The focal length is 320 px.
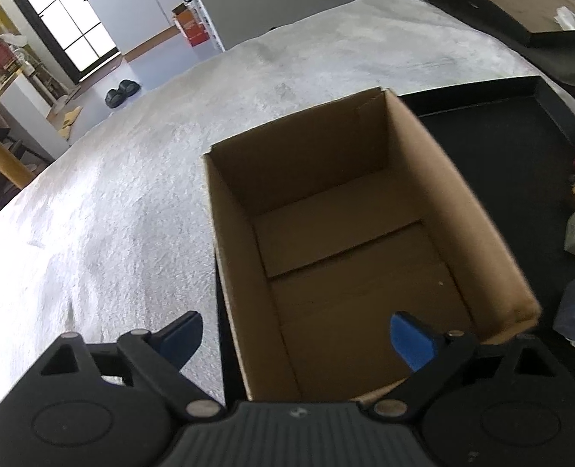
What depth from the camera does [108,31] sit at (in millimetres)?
1839

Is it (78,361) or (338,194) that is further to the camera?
(338,194)

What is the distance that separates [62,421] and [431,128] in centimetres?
35.4

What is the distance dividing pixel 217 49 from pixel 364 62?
4.979ft

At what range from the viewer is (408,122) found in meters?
0.20

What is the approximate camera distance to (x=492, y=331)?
0.545 feet

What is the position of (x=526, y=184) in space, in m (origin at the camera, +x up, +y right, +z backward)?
(0.047, 0.226, -0.238)

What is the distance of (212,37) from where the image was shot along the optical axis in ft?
4.80

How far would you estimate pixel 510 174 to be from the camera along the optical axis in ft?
0.81

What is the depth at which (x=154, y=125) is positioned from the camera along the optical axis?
0.49 metres

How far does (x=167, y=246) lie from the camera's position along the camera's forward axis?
32.6 centimetres

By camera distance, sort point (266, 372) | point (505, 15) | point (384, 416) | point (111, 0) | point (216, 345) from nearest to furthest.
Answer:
point (384, 416)
point (266, 372)
point (216, 345)
point (505, 15)
point (111, 0)

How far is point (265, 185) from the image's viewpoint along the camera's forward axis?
26.6cm

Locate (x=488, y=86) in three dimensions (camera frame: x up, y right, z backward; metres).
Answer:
(0.165, 0.221, -0.276)

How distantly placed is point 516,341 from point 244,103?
0.45 meters

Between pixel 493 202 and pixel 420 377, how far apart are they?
239 millimetres

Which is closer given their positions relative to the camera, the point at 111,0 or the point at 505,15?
the point at 505,15

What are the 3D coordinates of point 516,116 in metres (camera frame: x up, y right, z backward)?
(0.134, 0.257, -0.275)

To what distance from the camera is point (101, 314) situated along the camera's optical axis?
306 mm

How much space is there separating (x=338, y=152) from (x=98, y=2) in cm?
260.7

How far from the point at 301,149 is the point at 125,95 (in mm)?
1891

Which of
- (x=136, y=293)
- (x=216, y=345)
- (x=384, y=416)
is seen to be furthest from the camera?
(x=136, y=293)
